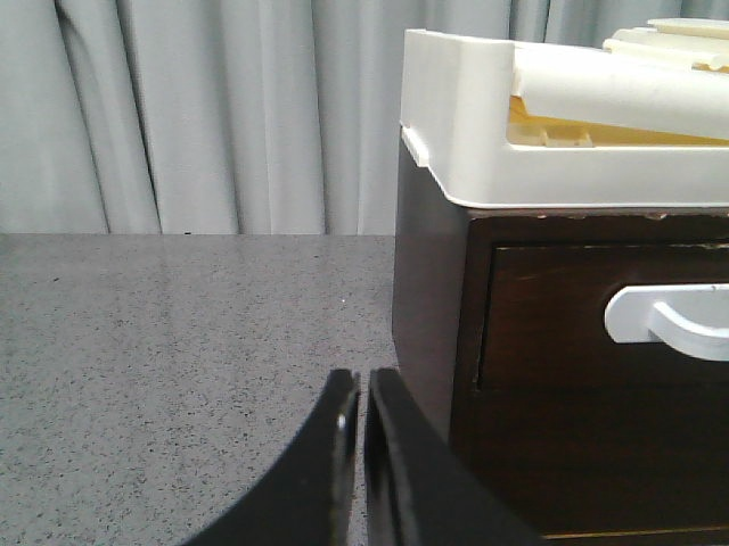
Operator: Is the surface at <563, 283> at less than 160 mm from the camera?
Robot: no
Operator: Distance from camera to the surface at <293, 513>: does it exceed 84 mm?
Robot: no
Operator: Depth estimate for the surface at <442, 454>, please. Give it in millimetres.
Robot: 82
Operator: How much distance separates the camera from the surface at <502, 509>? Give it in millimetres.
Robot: 70
